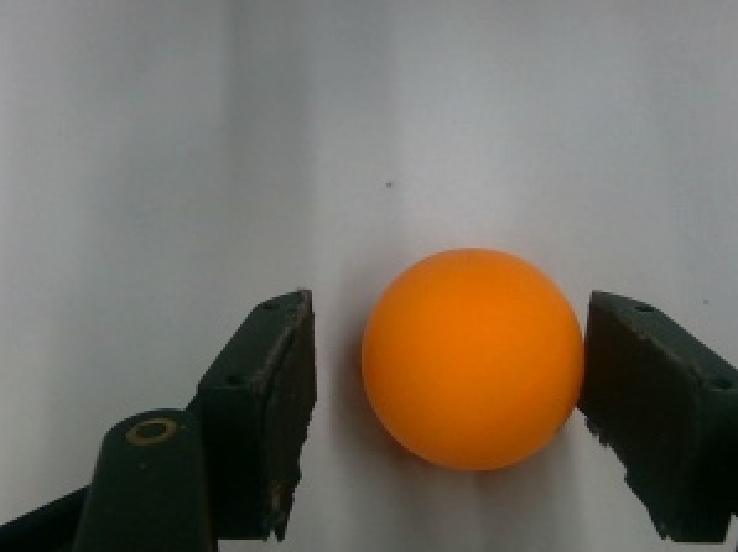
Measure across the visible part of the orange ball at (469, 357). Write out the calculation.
Real size ≈ 3.9 cm
Edges: (394, 281), (551, 439)
Size in pixels = √((551 − 394)² + (439 − 281)²) = 223 px
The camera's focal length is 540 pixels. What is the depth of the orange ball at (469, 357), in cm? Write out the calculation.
Depth = focal length × real size / size in pixels = 540 × 3.9 / 223 = 9.4 cm
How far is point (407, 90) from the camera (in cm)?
13.3
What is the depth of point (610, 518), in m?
0.11
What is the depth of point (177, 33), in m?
0.14
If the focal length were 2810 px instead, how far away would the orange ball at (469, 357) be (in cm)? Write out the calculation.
Depth = focal length × real size / size in pixels = 2810 × 3.9 / 223 = 49.1 cm
